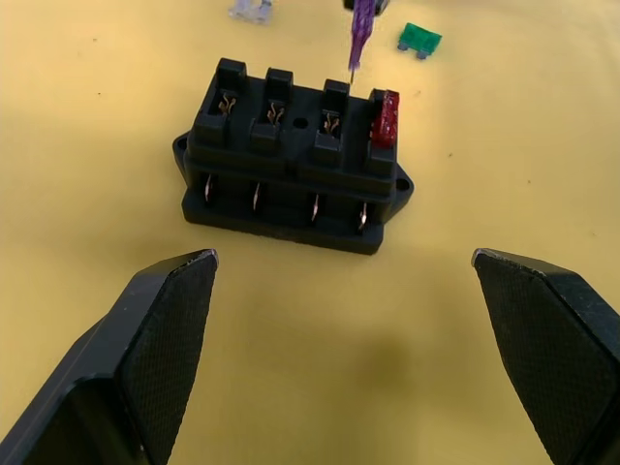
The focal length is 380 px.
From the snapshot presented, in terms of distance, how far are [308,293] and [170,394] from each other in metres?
0.060

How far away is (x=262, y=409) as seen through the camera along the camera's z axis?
0.329 ft

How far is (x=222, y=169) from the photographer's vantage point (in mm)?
118

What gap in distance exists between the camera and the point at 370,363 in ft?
0.362

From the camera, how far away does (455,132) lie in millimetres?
165

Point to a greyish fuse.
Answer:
(250, 11)

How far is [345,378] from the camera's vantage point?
0.355 feet

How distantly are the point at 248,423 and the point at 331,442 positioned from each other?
23 mm

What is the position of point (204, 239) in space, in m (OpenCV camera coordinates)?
(-0.035, 0.005, 0.131)

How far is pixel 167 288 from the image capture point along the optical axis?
7.1 cm

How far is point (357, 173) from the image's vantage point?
0.116 meters

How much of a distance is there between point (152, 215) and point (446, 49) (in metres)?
0.162

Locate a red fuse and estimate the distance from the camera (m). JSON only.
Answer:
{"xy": [385, 118], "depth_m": 0.118}

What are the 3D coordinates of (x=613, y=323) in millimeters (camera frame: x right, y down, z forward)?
(51, 16, 63)

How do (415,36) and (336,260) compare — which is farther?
(415,36)

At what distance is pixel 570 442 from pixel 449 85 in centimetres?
15.6

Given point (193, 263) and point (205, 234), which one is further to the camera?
point (205, 234)

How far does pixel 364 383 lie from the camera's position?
0.108m

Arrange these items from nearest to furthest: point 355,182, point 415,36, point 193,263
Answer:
point 193,263, point 355,182, point 415,36
